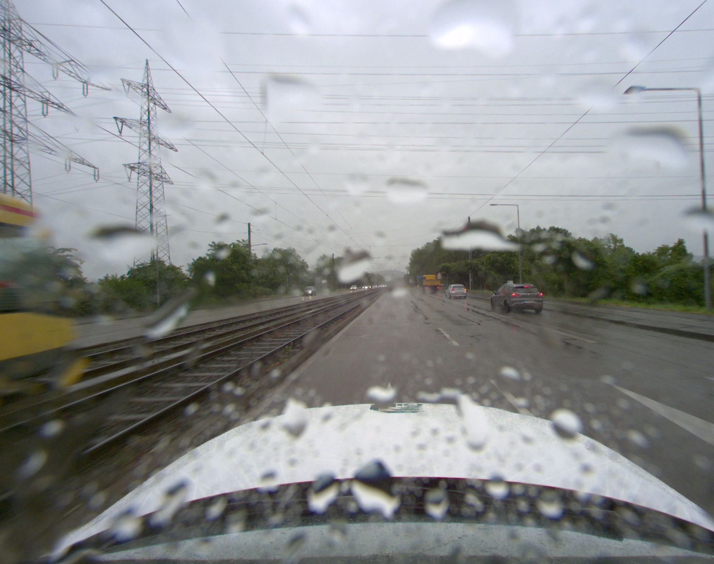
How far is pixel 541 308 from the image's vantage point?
13912mm

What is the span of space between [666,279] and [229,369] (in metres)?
21.1

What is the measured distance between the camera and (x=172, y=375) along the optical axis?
6604 millimetres

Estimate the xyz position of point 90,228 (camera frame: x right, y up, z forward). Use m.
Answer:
(-4.90, 0.98, 6.59)

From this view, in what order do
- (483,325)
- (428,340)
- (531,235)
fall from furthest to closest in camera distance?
1. (531,235)
2. (483,325)
3. (428,340)

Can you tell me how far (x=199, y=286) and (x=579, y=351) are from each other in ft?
135

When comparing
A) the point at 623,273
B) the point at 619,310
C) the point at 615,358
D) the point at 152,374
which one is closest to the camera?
the point at 615,358

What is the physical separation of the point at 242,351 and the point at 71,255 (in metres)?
4.16

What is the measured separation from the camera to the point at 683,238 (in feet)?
63.1

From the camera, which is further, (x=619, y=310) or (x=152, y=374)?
(x=619, y=310)

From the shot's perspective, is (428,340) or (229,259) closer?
(428,340)

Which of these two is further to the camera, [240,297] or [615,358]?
[240,297]

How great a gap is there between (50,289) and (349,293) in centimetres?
5290

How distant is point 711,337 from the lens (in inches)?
286

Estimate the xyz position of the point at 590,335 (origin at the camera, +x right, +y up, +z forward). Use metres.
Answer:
(6.49, -1.46, 8.27)

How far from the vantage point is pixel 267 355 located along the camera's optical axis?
8.38 meters

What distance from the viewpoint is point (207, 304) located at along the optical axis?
127ft

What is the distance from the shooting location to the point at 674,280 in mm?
14974

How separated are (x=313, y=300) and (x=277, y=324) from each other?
19.2 meters

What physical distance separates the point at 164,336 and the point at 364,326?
7.01m

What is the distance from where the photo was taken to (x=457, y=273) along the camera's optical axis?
52.6 m

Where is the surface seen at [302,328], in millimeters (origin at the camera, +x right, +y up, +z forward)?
(-2099, -1833, 13324)

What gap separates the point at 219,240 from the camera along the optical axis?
44.8 meters
